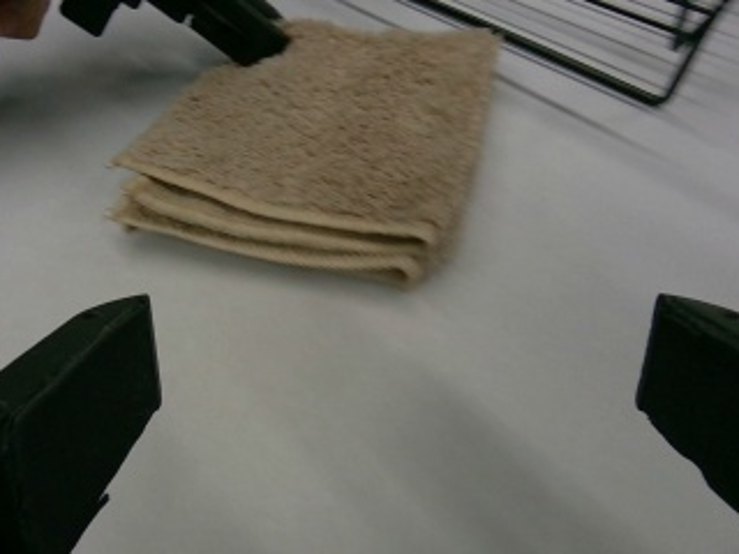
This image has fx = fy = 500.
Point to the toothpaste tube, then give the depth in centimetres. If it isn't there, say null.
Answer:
null
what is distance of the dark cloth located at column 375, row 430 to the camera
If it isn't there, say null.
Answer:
null
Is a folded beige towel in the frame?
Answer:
yes
